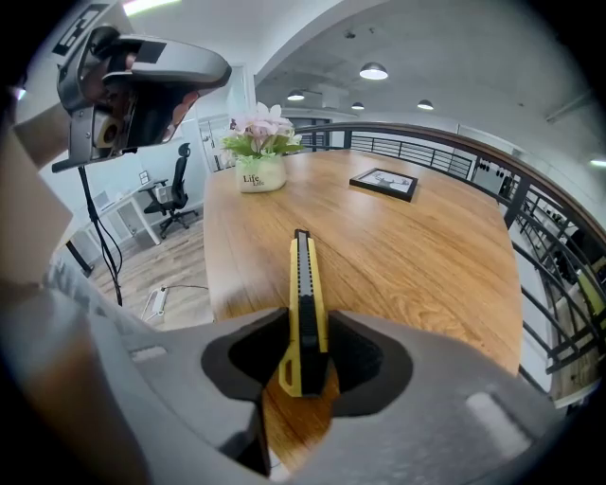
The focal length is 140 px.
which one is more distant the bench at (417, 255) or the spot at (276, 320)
The bench at (417, 255) is further away.

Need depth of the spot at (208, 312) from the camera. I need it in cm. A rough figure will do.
About 82 cm from the camera.

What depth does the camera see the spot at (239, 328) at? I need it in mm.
Depth: 68 mm.

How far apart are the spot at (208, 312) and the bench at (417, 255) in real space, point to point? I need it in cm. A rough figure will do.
It comes to 115 cm.

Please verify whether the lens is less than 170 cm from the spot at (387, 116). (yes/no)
No

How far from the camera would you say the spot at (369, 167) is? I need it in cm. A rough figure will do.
It's about 50 cm away.

